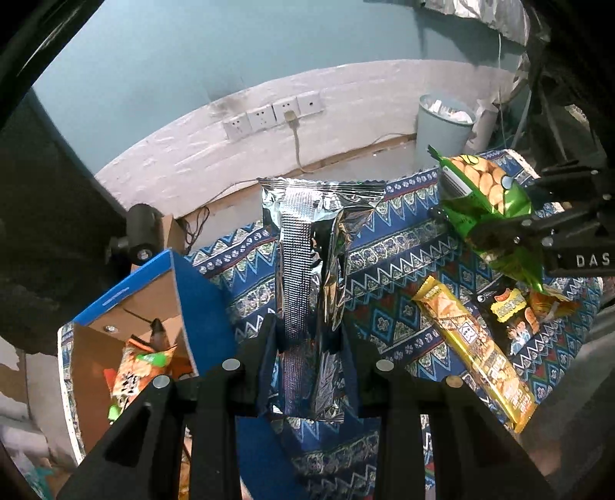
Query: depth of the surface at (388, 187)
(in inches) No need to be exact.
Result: 13 inches, roughly.
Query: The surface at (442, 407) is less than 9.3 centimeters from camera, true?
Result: yes
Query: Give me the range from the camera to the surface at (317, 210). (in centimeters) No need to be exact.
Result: I'd say 8 centimeters.
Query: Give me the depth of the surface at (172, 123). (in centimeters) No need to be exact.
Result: Depth: 56 centimeters.
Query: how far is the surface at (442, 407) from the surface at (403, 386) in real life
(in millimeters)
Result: 17 millimeters
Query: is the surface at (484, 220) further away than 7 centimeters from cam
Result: yes
